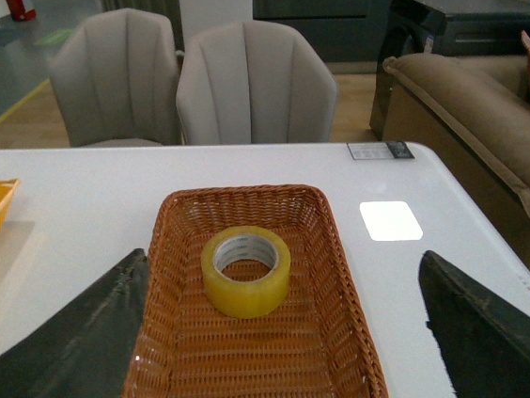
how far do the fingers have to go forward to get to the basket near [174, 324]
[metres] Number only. 0.214
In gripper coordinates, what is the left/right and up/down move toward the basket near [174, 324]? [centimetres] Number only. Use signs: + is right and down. (-10.0, 29.7)
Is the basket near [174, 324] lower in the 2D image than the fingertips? yes
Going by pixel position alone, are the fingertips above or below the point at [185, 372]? above
